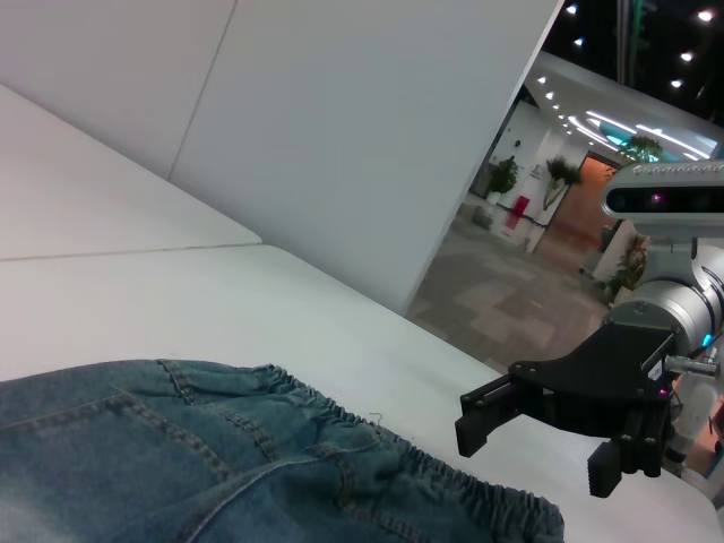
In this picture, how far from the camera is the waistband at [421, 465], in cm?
45.0 cm.
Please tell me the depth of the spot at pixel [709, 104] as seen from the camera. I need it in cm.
514.8 cm.
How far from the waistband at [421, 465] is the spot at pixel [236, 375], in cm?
13.6 cm.
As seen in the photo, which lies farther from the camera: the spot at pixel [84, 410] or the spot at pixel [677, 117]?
The spot at pixel [677, 117].
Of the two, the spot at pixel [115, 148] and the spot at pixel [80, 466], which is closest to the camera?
The spot at pixel [80, 466].
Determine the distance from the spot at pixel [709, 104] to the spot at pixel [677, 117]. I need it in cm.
23.3 cm.
